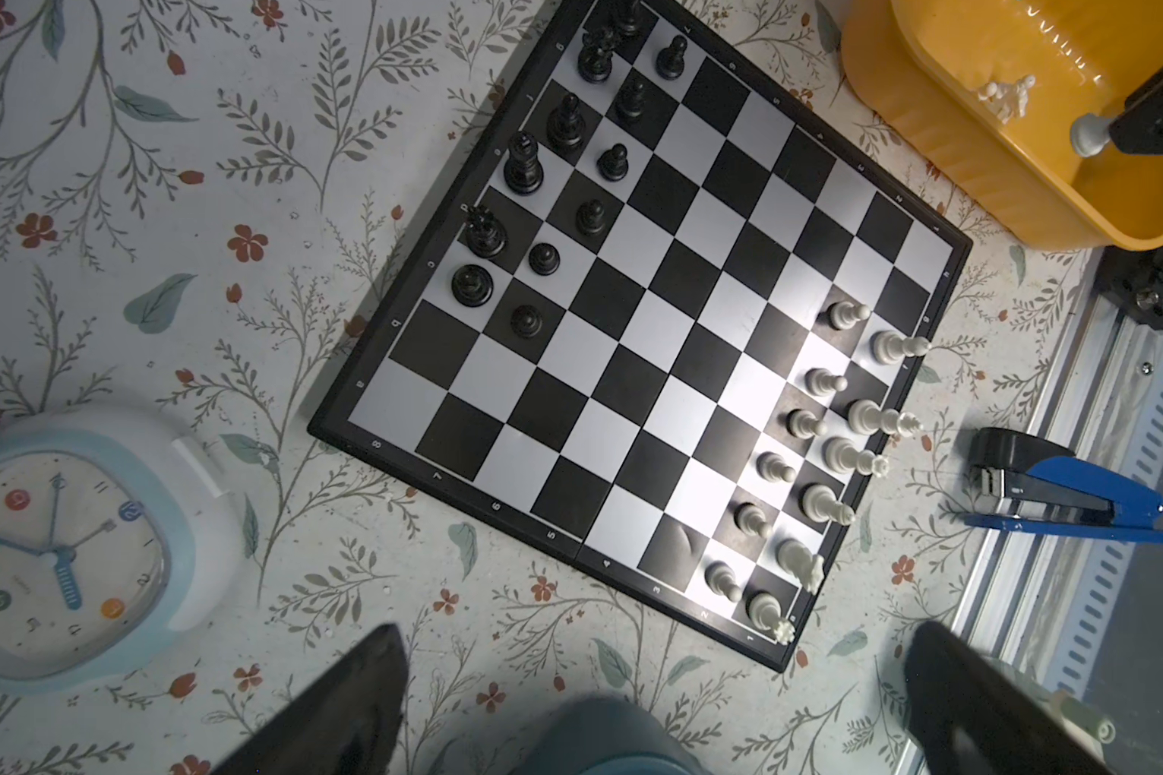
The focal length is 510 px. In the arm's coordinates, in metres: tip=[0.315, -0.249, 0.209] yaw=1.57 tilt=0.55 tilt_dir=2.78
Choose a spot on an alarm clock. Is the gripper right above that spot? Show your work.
Alarm clock: at (86, 541)
Spot straight below the gripper: (577, 480)
Offset right in the image: about -0.202 m
Offset up in the image: about -0.011 m
Image right, in the arm's axes = (cos(yaw), sin(yaw)) = (cos(1.57), sin(1.57)) = (0.001, 1.000)
Image up, in the arm's axes = (-sin(yaw), cos(yaw)) = (-1.000, 0.001)
Move = offset right * image right + offset up * image up = -0.202 * (0.001, 1.000) + (-0.011) * (-1.000, 0.001) = (0.011, -0.202) m
Goal = tip + move = (0.315, -0.249) + (0.011, -0.202) = (0.326, -0.451) m
Distance to move = sqrt(0.011^2 + (-0.202)^2) = 0.202 m
Lined up (within 0.02 m)? 0.202 >= 0.02, so no
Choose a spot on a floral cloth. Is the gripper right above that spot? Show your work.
Floral cloth: at (217, 85)
Spot straight below the gripper: (577, 480)
Offset right in the image: about -0.172 m
Offset up in the image: about 0.184 m
Image right, in the arm's axes = (cos(yaw), sin(yaw)) = (cos(1.57), sin(1.57)) = (0.001, 1.000)
Image up, in the arm's axes = (-sin(yaw), cos(yaw)) = (-1.000, 0.001)
Move = offset right * image right + offset up * image up = -0.172 * (0.001, 1.000) + 0.184 * (-1.000, 0.001) = (-0.184, -0.172) m
Goal = tip + move = (0.315, -0.249) + (-0.184, -0.172) = (0.131, -0.421) m
Distance to move = sqrt((-0.184)^2 + (-0.172)^2) = 0.252 m
Lined up (within 0.02 m)? 0.252 >= 0.02, so no
